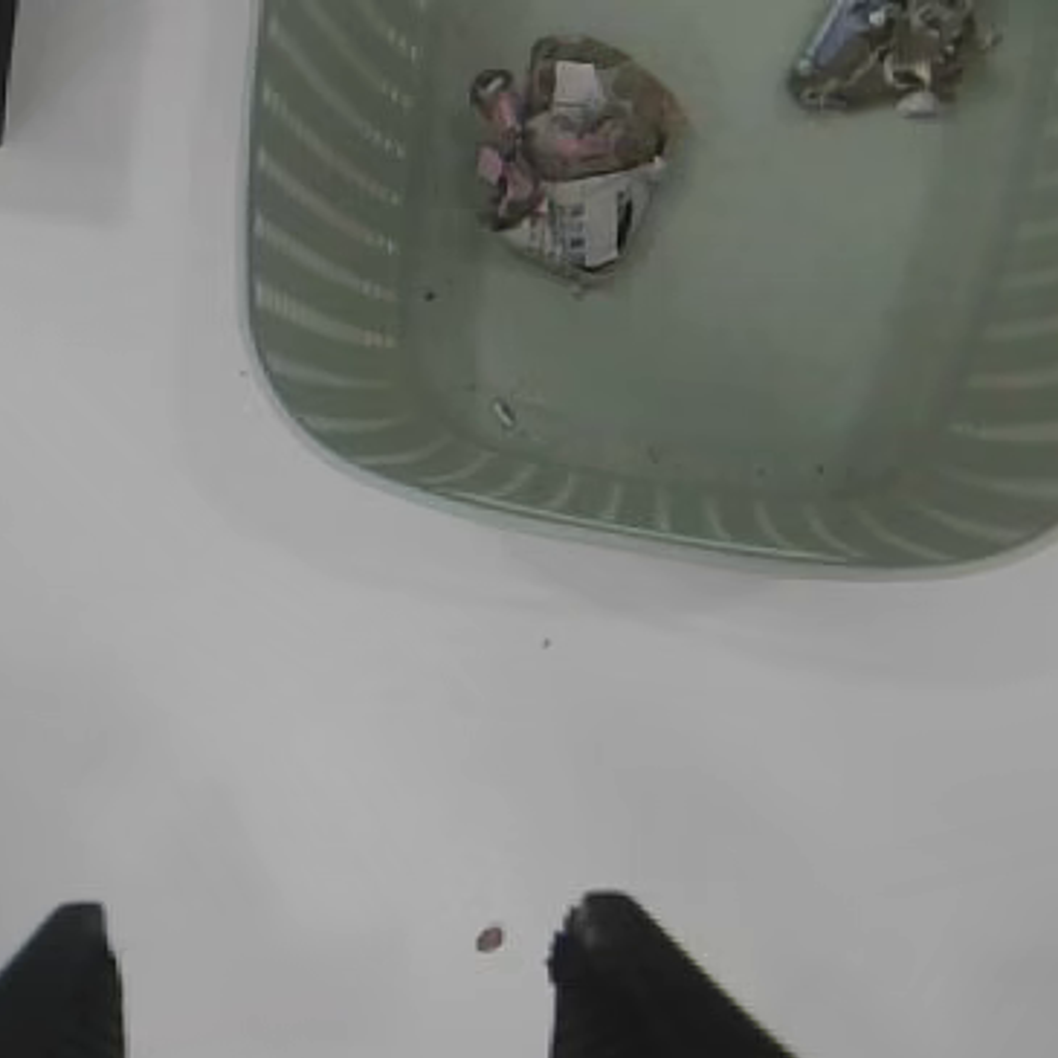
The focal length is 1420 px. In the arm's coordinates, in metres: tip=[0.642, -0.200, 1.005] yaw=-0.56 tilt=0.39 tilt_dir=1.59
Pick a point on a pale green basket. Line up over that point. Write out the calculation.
Pale green basket: at (905, 389)
Spot straight below the gripper: (509, 655)
Gap right in the picture ≈ 0.084 m
Gap up in the picture ≈ 0.060 m
Picture right, in the arm's axes = (cos(yaw), sin(yaw)) = (cos(-0.56), sin(-0.56)) = (0.847, -0.531)
Picture up, in the arm's axes = (-sin(yaw), cos(yaw)) = (0.531, 0.847)
Move = gap right × picture right + gap up × picture up = 0.084 × (0.847, -0.531) + 0.060 × (0.531, 0.847) = (0.103, 0.006) m
Goal = tip + move = (0.642, -0.200) + (0.103, 0.006) = (0.745, -0.194) m
Length of the move = √(0.103² + 0.006²) = 0.103 m
Already lined up (within 0.02 m)? 0.103 ≥ 0.02, so no
